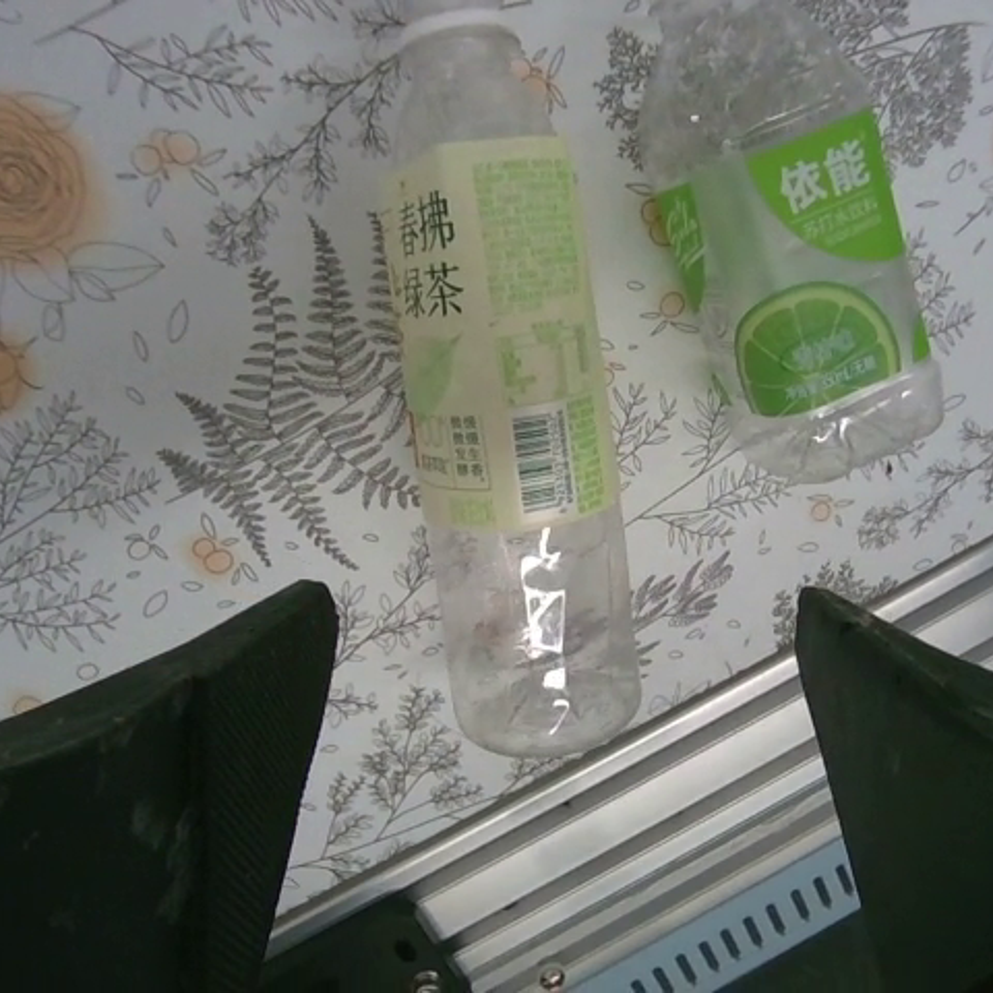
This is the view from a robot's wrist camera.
[request] In the camera view, which side of the green-label bottle at <814, 290>, left or right, faces away from the gripper?
[reply] Right
[request] To move the green-label bottle at <814, 290> toward the middle of the image, do I slide it right or left?
[reply] Left
